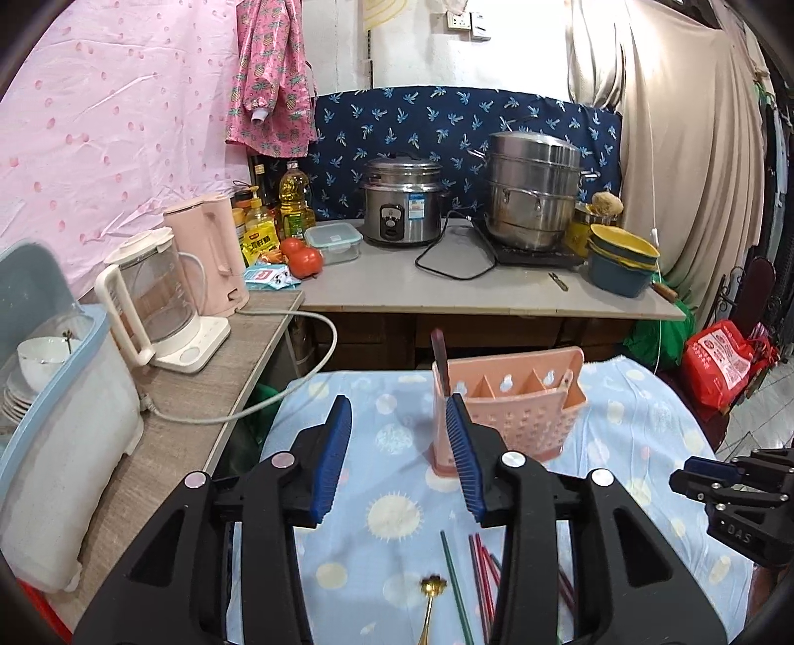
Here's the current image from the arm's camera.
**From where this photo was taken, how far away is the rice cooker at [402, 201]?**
I'd estimate 80.2 centimetres.

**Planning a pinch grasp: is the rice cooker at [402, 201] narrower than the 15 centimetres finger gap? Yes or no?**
No.

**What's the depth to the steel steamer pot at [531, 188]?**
I'd estimate 67.5 centimetres.

